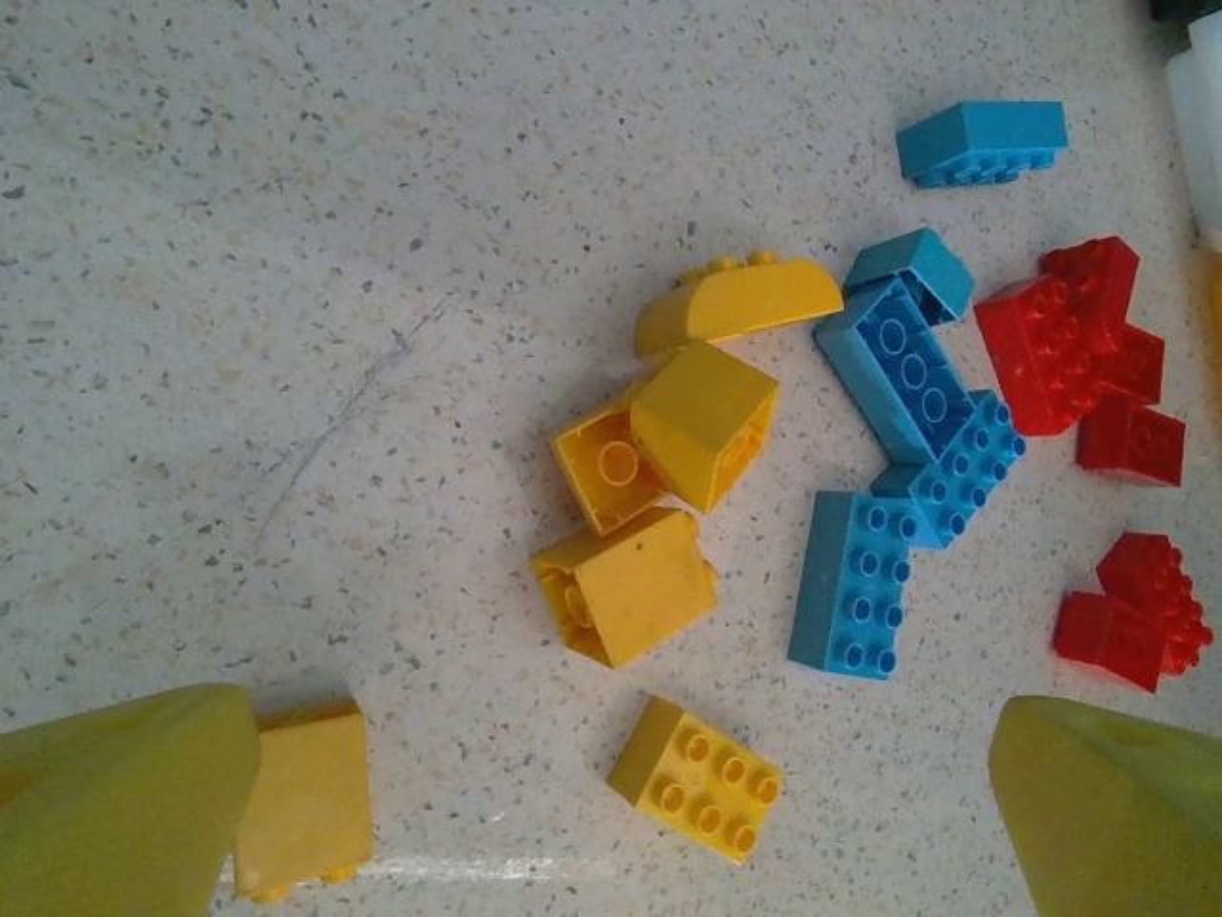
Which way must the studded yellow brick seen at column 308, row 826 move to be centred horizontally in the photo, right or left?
right

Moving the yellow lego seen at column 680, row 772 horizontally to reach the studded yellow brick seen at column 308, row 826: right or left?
left

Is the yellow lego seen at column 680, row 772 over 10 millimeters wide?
Yes.

